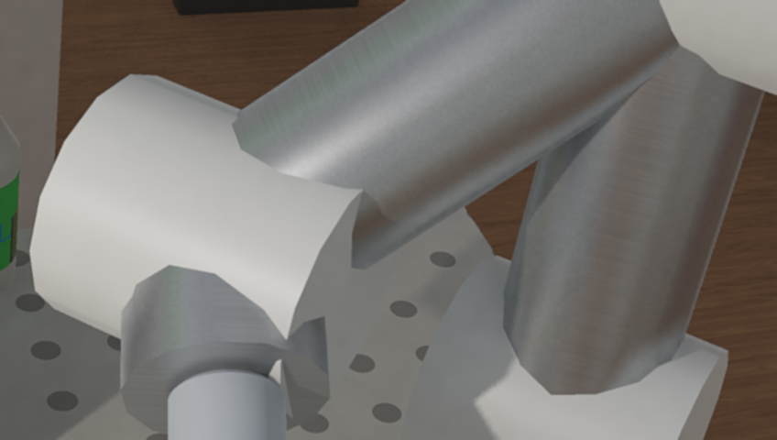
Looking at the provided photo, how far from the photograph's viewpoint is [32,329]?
0.973 meters

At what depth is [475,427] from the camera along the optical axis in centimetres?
78.4

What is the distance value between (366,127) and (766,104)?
2388mm

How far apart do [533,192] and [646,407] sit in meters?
0.102

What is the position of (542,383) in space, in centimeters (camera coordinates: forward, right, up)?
(77.3, 6.6, -7.0)

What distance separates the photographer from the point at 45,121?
7.480 ft

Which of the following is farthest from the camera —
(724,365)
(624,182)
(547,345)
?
(724,365)

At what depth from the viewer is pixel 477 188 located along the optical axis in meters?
0.708

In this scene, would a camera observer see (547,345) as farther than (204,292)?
Yes

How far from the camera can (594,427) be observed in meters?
0.766

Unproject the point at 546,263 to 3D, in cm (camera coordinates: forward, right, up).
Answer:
(75.3, 6.6, -1.8)

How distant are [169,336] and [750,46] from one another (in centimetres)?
24.0

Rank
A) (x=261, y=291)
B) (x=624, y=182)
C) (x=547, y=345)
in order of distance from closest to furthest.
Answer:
(x=261, y=291), (x=624, y=182), (x=547, y=345)

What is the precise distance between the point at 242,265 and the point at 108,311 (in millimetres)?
68

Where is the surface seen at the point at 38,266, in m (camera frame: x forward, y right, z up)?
(0.717, -0.138, -0.018)

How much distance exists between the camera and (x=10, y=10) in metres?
2.081

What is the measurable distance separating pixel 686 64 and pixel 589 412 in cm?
16.2

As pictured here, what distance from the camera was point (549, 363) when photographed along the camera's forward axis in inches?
30.23

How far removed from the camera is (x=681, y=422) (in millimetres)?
758

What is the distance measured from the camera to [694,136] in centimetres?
70.8

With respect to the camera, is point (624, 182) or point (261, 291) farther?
point (624, 182)

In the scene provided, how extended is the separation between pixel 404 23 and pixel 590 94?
7.6 cm

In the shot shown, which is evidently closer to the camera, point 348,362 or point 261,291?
point 261,291
